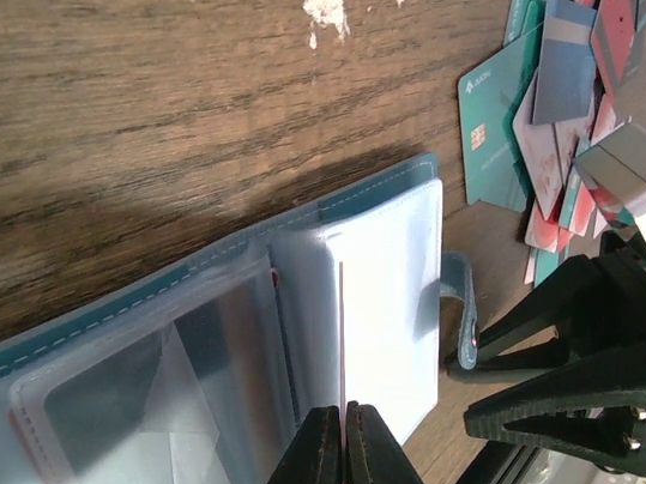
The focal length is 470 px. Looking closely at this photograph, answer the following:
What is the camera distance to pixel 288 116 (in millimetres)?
120

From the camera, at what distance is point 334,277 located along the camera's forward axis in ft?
0.39

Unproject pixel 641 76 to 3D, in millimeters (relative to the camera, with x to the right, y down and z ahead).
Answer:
(246, -128, 355)

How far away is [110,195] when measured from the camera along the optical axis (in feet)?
0.31

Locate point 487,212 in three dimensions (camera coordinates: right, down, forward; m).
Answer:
(0.076, -0.014, 0.216)

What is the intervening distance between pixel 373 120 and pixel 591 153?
3.24 inches

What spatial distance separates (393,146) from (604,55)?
0.20m

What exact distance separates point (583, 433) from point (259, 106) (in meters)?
0.18

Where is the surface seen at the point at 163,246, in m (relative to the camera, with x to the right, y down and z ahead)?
(-0.035, 0.001, 0.104)

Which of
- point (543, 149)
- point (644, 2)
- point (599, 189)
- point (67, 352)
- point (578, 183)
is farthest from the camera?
point (644, 2)

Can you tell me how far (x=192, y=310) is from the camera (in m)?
0.10

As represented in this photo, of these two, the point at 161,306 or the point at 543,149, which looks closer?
the point at 161,306

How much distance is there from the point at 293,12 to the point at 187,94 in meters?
0.04

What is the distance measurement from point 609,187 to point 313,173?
97 mm

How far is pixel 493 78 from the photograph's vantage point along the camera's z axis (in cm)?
18.8

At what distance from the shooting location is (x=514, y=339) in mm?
207

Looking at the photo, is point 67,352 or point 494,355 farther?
point 494,355

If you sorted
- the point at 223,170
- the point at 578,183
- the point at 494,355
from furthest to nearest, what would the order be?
the point at 578,183 > the point at 494,355 > the point at 223,170

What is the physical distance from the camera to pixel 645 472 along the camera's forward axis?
0.18 m

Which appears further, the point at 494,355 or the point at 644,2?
the point at 644,2

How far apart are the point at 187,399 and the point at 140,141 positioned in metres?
0.06

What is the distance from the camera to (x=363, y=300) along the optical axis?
131 mm

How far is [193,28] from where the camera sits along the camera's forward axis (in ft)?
0.32
